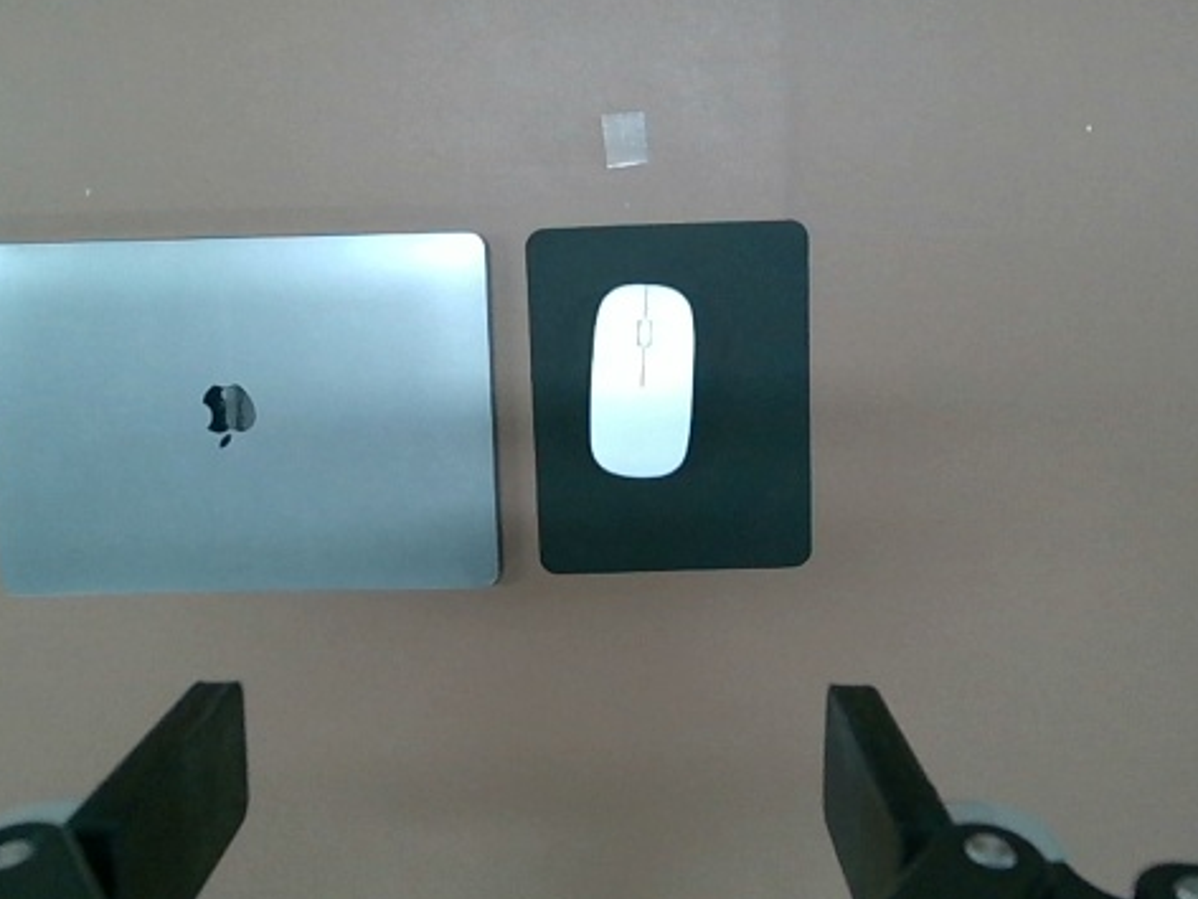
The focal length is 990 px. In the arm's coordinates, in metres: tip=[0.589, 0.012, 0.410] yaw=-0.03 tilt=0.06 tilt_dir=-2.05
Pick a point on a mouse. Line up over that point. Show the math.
Mouse: at (643, 384)
Going straight down, the gripper lands at: (601, 339)
Error right in the image ≈ 0.024 m
Error up in the image ≈ -0.027 m
Image right, in the arm's axes = (cos(yaw), sin(yaw)) = (cos(-0.03), sin(-0.03)) = (1.000, -0.030)
Image up, in the arm's axes = (-sin(yaw), cos(yaw)) = (0.030, 1.000)
Move = error right · image right + error up · image up = 0.024 · (1.000, -0.030) + (-0.027) · (0.030, 1.000) = (0.023, -0.028) m
Target = tip + move = (0.589, 0.012) + (0.023, -0.028) = (0.612, -0.016) m
Length of the move = √(0.023² + (-0.028)²) = 0.036 m
Lined up before the move (within 0.02 m)? 0.036 ≥ 0.02, so no
